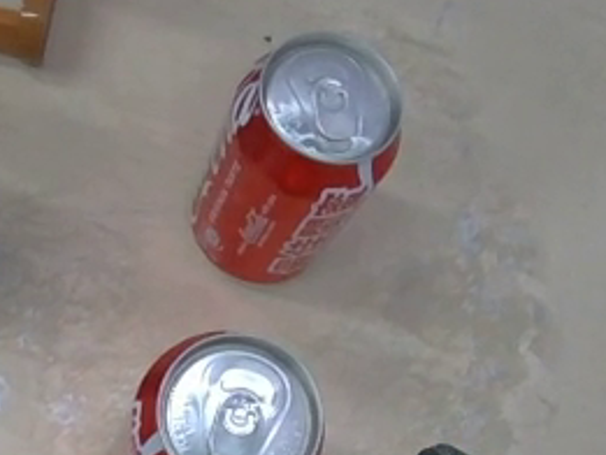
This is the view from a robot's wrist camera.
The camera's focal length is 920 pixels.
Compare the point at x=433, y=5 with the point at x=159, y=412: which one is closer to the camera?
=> Pretty sure it's the point at x=159, y=412.
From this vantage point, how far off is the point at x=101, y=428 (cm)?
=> Approximately 38.4 centimetres.
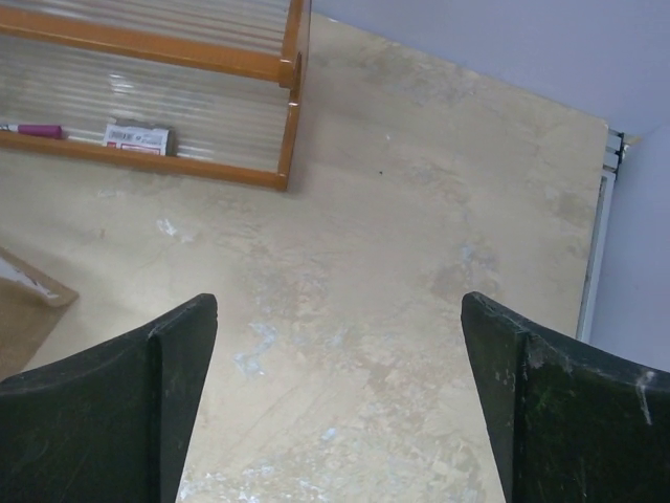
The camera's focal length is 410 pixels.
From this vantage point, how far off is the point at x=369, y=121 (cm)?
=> Approximately 52.0 centimetres.
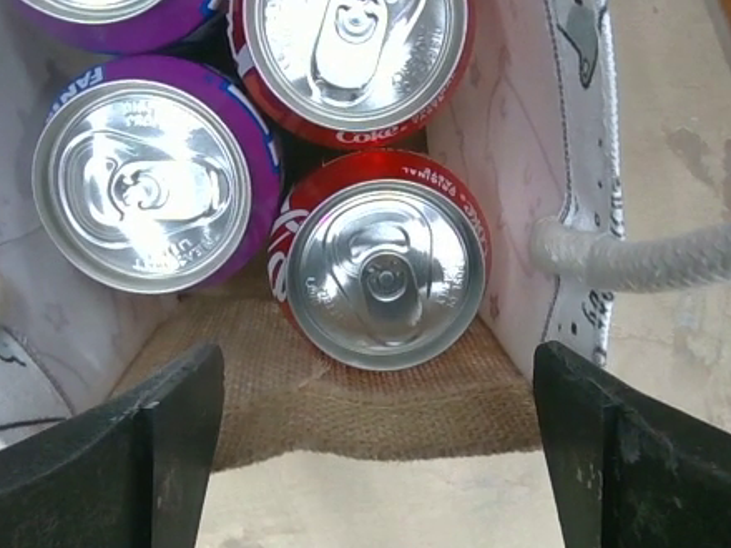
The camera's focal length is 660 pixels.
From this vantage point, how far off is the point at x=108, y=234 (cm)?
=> Approximately 16.8 centimetres.
